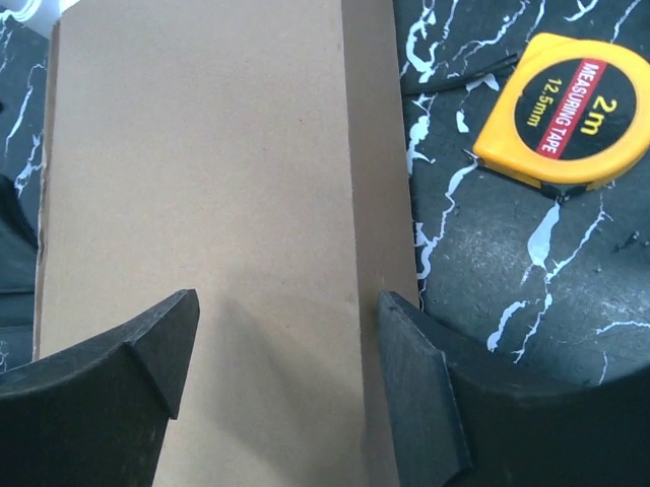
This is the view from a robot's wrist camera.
Q: Camera-to-yellow tape measure at (570,110) range?
A: 17.1 cm.
Q: Camera-to-spot at (65,78) range?
A: 24.4 cm.
Q: Camera-to-spot at (370,129) range?
A: 17.0 cm.
